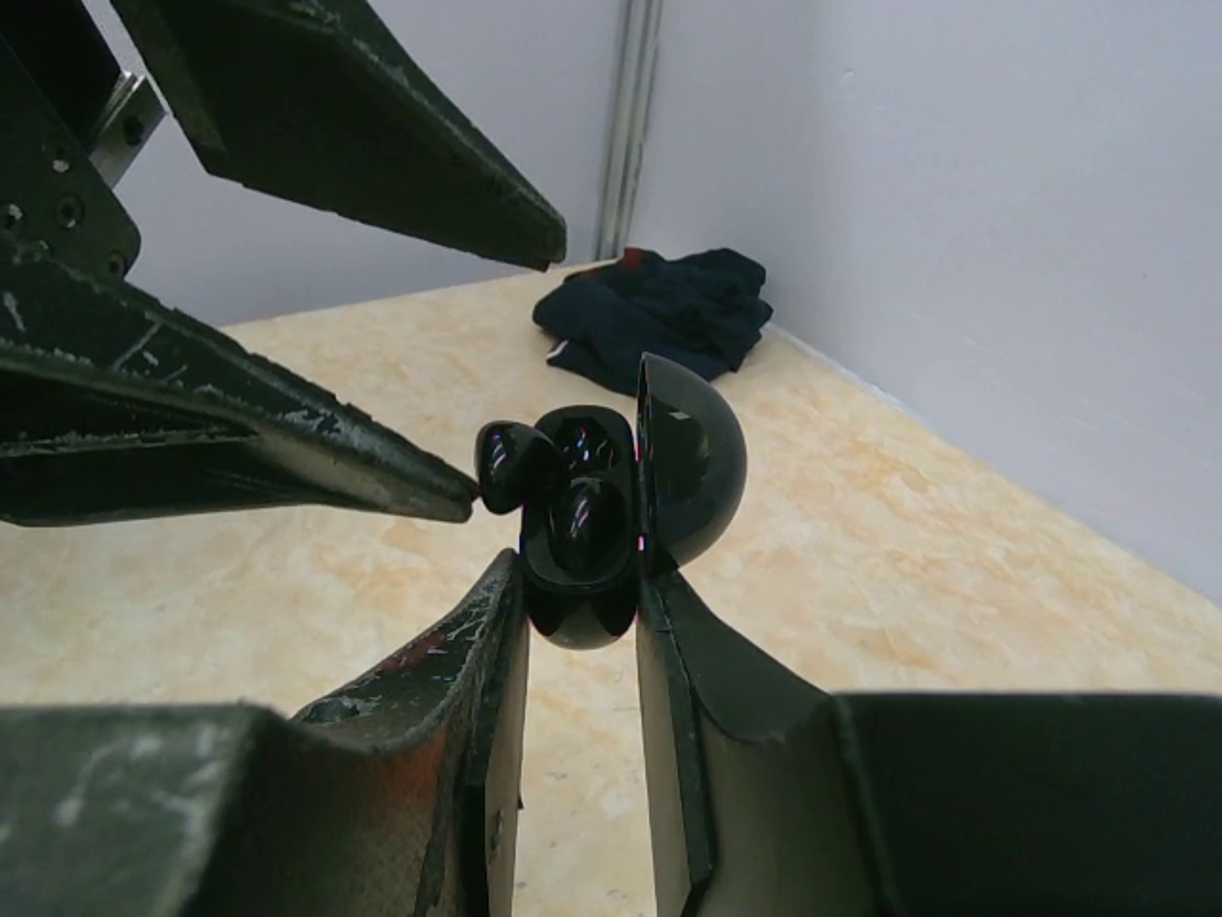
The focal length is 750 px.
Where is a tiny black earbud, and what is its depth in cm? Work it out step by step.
Position in the image: (520, 463)
Opposite edges: (521, 423), (521, 507)
Size in pixels = 507 − 423 = 84 px
Physical size ≈ 1.5 cm
Distance = focal length × physical size / size in pixels = 750 × 1.5 / 84 = 13.4 cm
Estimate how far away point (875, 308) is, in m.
0.697
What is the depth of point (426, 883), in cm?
6.2
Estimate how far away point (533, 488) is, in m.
0.132
